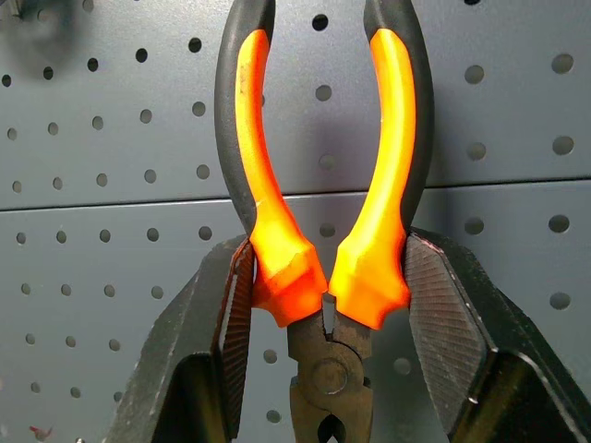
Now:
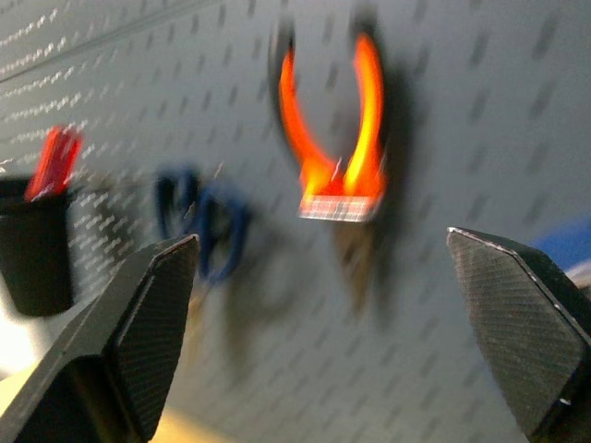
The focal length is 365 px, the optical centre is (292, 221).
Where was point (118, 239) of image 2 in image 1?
out of view
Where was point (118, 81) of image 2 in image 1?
out of view
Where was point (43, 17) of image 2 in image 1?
out of view
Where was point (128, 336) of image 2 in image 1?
on the gripper
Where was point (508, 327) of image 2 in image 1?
on the gripper
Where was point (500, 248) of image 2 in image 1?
on the gripper
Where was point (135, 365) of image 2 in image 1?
on the gripper
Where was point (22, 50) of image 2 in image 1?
out of view
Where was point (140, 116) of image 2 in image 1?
out of view
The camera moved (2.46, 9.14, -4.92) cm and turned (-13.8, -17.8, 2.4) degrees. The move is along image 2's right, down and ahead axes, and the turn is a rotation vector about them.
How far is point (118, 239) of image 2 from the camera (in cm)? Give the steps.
Match in image 1: out of view, so can't triangulate
Depth ≈ 37.1 cm
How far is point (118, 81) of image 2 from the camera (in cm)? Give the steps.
Match in image 1: out of view, so can't triangulate
Depth ≈ 30.3 cm
